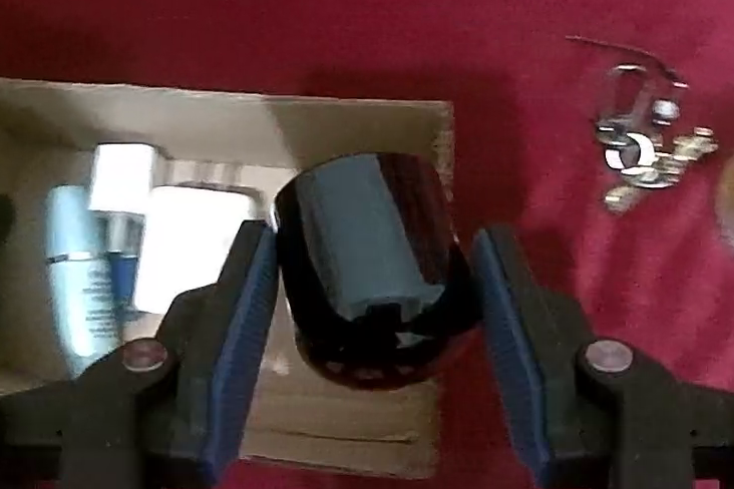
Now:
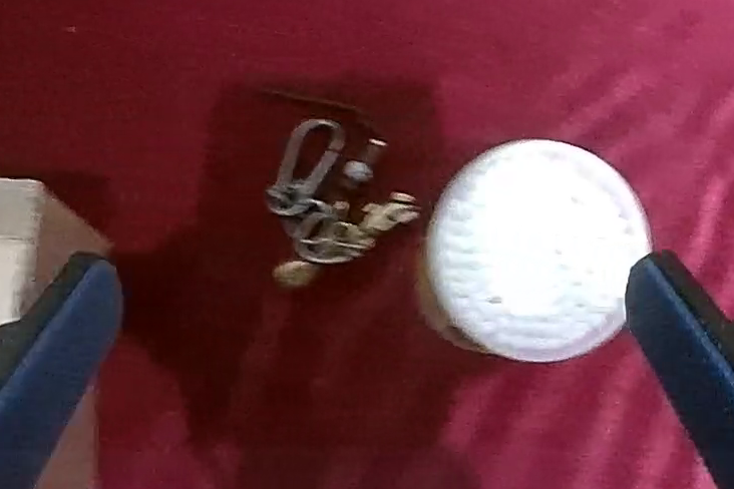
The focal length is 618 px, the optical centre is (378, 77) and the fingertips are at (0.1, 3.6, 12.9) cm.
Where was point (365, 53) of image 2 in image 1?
[650, 8]
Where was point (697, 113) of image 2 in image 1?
out of view
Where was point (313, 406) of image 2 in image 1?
[635, 317]
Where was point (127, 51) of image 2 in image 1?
out of view
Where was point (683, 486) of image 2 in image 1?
out of view
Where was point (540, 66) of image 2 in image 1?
out of view
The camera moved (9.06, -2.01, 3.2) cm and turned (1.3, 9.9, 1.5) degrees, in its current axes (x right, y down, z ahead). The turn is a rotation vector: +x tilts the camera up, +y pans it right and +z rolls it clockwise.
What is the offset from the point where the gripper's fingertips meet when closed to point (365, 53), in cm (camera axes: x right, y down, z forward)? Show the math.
Same point in image 1: (650, 8)
Lens distortion: too large to triangulate
Depth: about 27.3 cm
Right of the camera = (x - centre x) * depth / focal length = (365 - 378) * 27.3 / 618 = -0.6 cm
Down from the camera = (y - centre y) * depth / focal length = (53 - 77) * 27.3 / 618 = -1.1 cm
From the fingertips = (right, down, depth) - fingertips = (-0.6, -1.1, 27.3) - (0.1, 3.6, 12.9) = (-0.7, -4.7, 14.4) cm
Would the fingertips close on that exact spot? no
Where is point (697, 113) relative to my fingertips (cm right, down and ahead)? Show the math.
Same point in image 1: out of view, so can't triangulate
Depth: about 26.7 cm
Right of the camera: about 15.3 cm
Down from the camera: about 1.7 cm
From the fingertips = (right, down, depth) - fingertips = (15.3, 1.7, 26.7) - (0.1, 3.6, 12.9) = (15.2, -1.9, 13.8) cm
Would the fingertips close on that exact spot? no
